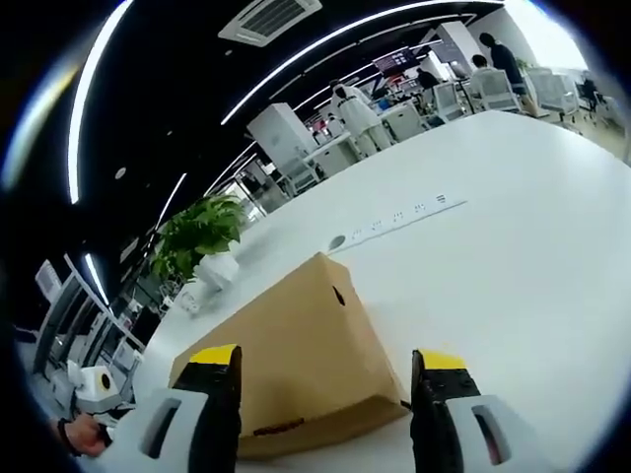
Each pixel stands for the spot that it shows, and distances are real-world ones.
Prompt: how far between the spot at pixel (281, 386) and the spot at pixel (220, 270)
Response: ~60.6 cm

Prompt: In three-dimensional space, how far apart are the spot at pixel (488, 171) and the spot at pixel (452, 403)?
Response: ~39.0 cm

Prompt: Of the spot at pixel (452, 403) and the spot at pixel (232, 357), which one is farther from the camera?
Response: the spot at pixel (232, 357)

Prompt: For the spot at pixel (220, 270) and the spot at pixel (281, 386), whose distance to the camera is larger?
Response: the spot at pixel (220, 270)

Prompt: How far off is the spot at pixel (488, 171) from whoever took this picture?
Response: ~27.1 cm

